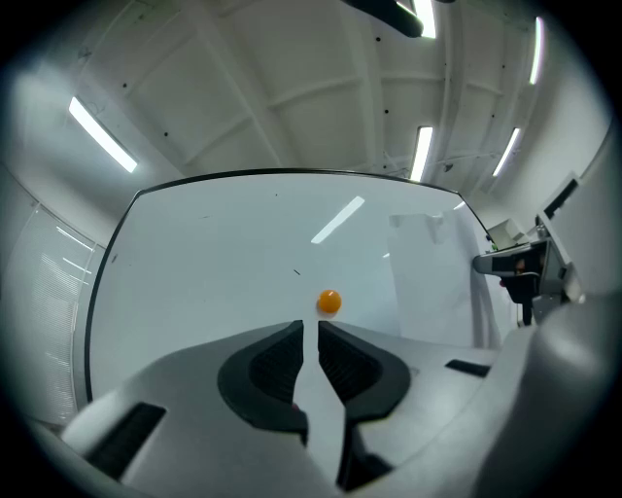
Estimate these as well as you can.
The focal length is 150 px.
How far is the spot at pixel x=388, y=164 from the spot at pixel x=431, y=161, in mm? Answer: Roughly 1052 millimetres in a straight line.
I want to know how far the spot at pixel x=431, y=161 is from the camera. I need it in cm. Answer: 236 centimetres.
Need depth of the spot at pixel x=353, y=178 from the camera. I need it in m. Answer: I'd estimate 0.36 metres.
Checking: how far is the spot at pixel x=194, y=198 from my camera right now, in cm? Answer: It's roughly 26 centimetres from the lens.
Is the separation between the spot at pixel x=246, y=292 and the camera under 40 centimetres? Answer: Yes
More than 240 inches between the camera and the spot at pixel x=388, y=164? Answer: No
